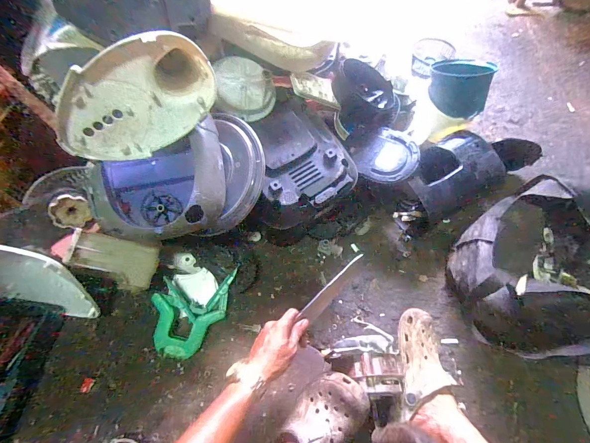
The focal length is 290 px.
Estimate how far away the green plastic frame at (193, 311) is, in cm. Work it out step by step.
Endpoints: (171, 279), (172, 358)
Real span: about 17.6 cm
Span in pixels = sqrt((172 - 171)^2 + (358 - 279)^2) = 79 px
Distance from the camera = focal length * real span / span in pixels = 290 * 17.6 / 79 = 64.6 cm
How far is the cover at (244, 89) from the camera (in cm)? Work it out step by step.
Endpoints: (244, 57), (244, 121)
Real span: about 13.8 cm
Span in pixels = 121 - 57 = 64 px
Distance from the camera = focal length * real span / span in pixels = 290 * 13.8 / 64 = 62.5 cm
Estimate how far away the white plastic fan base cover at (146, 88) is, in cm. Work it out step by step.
Endpoints: (57, 99), (215, 99)
Real span: about 25.7 cm
Span in pixels = 215 - 57 = 158 px
Distance from the camera = focal length * real span / span in pixels = 290 * 25.7 / 158 = 47.2 cm
